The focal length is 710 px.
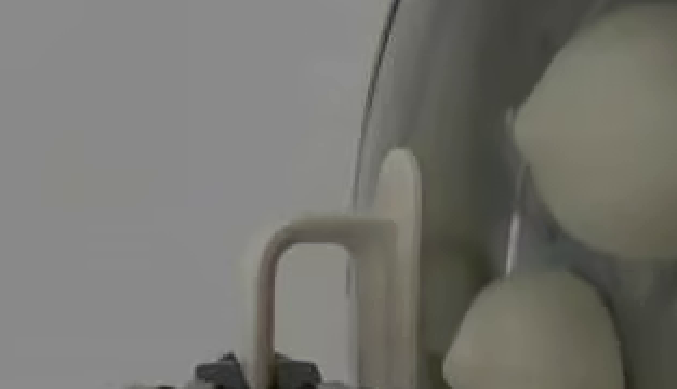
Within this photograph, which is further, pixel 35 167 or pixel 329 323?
pixel 329 323

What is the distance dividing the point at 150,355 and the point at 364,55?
27.7 cm

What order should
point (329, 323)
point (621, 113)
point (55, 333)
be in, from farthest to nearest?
1. point (329, 323)
2. point (55, 333)
3. point (621, 113)

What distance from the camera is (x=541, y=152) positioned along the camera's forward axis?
22.4cm

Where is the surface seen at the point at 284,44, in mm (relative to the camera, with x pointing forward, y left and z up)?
(542, 43, 114)

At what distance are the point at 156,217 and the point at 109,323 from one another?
0.085m

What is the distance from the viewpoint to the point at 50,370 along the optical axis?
1.601 feet

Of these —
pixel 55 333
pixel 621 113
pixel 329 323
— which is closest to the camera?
pixel 621 113

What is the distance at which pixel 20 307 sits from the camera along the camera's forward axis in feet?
1.602

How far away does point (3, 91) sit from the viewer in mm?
497

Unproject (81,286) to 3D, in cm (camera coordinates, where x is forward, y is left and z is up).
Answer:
(50.0, 18.9, -6.7)

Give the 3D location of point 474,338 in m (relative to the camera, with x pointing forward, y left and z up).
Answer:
(0.270, -0.048, -0.052)

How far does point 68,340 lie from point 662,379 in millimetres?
392

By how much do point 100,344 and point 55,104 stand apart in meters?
0.180

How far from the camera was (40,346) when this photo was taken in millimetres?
488

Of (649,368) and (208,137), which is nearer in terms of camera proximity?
(649,368)

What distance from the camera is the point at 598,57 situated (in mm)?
217

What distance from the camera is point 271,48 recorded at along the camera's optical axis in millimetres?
540

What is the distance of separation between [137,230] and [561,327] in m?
0.348

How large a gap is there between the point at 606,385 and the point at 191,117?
366mm

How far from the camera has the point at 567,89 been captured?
22.1 cm

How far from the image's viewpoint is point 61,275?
49.7 cm

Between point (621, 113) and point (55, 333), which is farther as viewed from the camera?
point (55, 333)
